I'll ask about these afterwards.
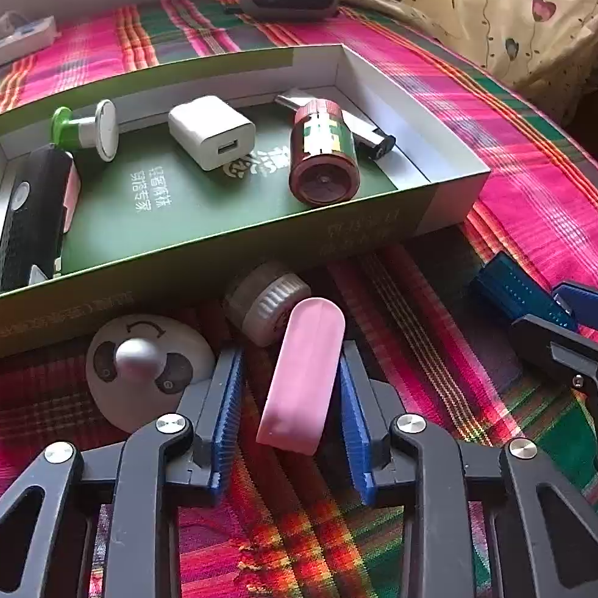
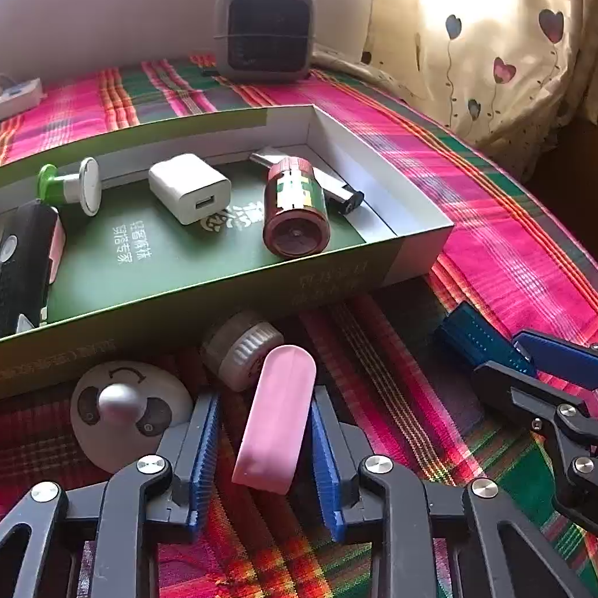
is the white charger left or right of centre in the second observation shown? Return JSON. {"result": "left"}
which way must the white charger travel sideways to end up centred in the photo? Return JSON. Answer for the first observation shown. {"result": "right"}
